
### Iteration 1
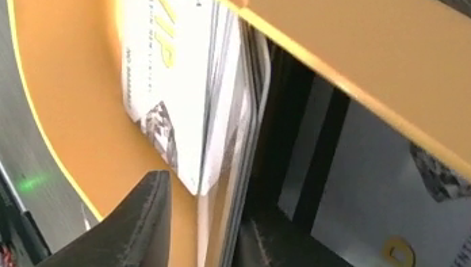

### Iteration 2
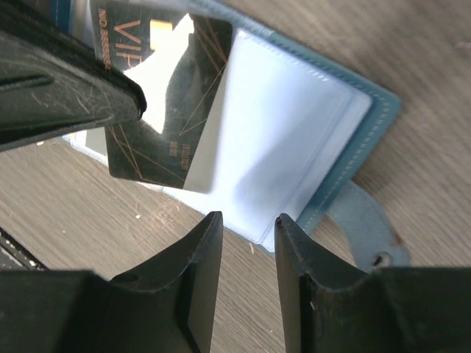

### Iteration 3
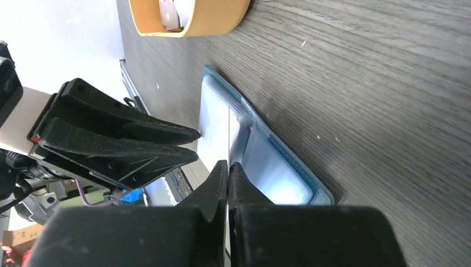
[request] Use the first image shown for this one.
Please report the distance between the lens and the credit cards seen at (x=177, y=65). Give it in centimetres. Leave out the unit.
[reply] 16.7
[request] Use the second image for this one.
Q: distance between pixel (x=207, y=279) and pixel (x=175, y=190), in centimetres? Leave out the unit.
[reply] 8.1
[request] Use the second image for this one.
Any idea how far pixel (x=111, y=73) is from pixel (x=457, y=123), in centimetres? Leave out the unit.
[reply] 14.0
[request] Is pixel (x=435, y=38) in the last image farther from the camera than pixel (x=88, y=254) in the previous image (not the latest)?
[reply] No.
